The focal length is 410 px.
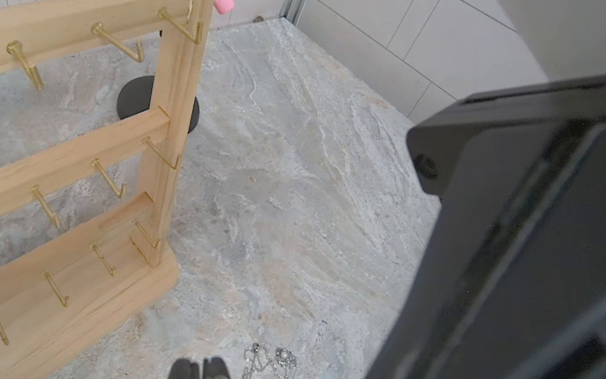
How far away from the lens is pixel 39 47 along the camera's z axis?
15.3 centimetres

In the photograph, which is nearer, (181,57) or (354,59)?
(181,57)

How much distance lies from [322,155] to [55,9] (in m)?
0.449

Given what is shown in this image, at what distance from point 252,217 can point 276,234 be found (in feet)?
0.106

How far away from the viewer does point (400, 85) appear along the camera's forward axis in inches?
30.38

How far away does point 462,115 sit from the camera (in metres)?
0.114

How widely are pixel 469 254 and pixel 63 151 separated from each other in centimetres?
22.1

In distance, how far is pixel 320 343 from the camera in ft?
1.370

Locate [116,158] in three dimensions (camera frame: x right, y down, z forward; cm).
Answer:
(-12.2, -1.8, 24.7)

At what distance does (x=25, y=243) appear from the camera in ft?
1.144

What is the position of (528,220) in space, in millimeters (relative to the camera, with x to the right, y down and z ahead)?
(35, 4, 77)

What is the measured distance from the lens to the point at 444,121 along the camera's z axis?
11.6 centimetres

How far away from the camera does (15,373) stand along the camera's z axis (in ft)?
0.939

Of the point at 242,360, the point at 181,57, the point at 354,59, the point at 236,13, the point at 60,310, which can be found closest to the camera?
the point at 181,57

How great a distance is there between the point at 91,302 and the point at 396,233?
0.361 m

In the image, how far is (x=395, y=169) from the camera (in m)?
0.622

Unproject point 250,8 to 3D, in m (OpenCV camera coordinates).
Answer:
(-0.103, -0.328, 0.763)

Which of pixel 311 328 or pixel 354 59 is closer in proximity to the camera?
pixel 311 328

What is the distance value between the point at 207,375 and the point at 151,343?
11.69 inches

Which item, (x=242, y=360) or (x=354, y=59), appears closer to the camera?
(x=242, y=360)

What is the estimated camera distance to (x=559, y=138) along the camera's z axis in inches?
3.33

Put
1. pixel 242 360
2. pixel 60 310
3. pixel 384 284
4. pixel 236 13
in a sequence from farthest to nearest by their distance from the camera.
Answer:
pixel 236 13 > pixel 384 284 > pixel 242 360 > pixel 60 310

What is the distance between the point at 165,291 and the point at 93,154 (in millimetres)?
188
